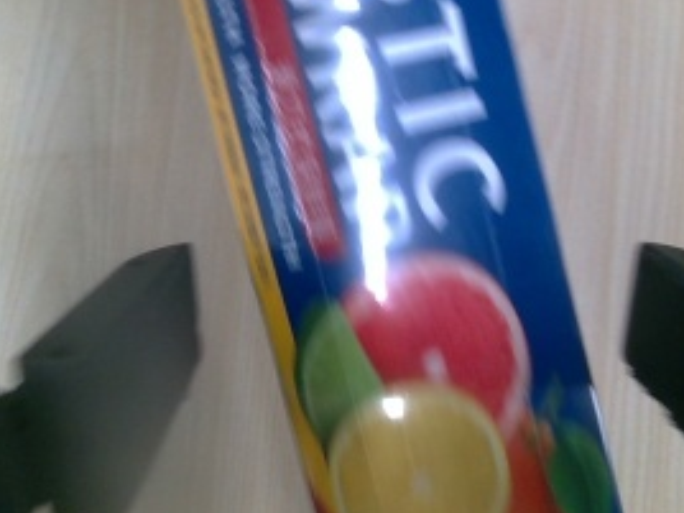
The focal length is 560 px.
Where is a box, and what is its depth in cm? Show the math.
Position in the image: (379, 156)
Edges: (254, 274), (546, 201)
Size in pixels = sqrt((546 - 254)^2 + (274 - 201)^2) = 301 px
True size ≈ 4.6 cm
Distance = focal length * true size / size in pixels = 560 * 4.6 / 301 = 8.6 cm
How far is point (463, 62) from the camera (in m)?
0.08
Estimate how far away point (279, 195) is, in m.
0.08
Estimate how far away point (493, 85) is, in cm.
8.4
